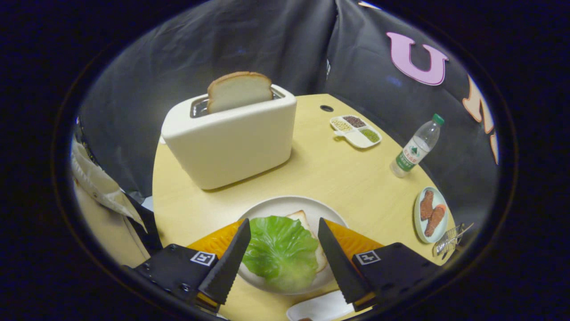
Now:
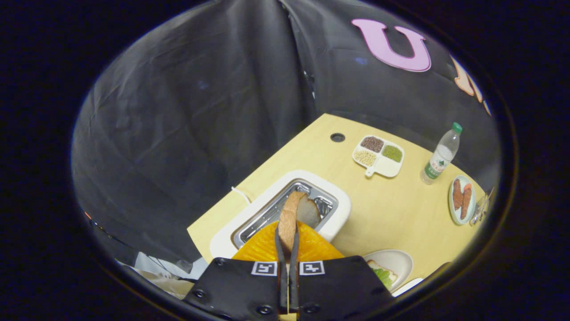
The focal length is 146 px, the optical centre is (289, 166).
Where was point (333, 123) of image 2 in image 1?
[329, 100]
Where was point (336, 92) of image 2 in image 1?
[346, 80]
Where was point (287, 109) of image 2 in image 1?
[298, 80]
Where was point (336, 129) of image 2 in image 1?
[330, 104]
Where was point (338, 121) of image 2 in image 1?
[335, 101]
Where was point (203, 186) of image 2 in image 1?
hidden
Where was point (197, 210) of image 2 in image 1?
hidden
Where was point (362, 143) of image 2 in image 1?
[345, 117]
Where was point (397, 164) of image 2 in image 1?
[369, 142]
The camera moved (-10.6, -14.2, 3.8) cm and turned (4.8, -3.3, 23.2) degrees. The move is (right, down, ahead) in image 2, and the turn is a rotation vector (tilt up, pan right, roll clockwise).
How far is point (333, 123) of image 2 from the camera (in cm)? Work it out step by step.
In image 1: (329, 100)
Lens distortion: too large to triangulate
Depth by eye ≈ 58.9 cm
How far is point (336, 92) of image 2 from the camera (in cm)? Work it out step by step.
In image 1: (346, 80)
Lens distortion: too large to triangulate
Depth by eye ≈ 57.9 cm
